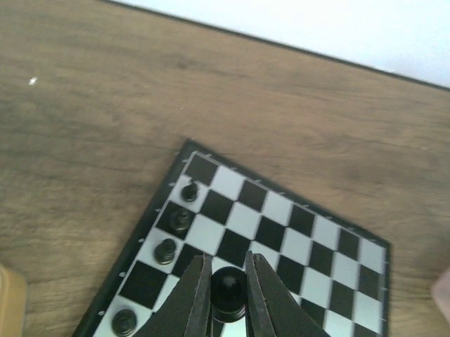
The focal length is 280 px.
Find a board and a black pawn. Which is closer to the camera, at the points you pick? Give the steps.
Board: pixel (332, 263), depth ≈ 30.1 cm
Black pawn: pixel (164, 250), depth ≈ 24.7 cm
Comparison: 24.7 < 30.1
Answer: black pawn
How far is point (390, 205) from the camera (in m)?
0.391
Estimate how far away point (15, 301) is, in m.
0.194
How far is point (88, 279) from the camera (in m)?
0.237
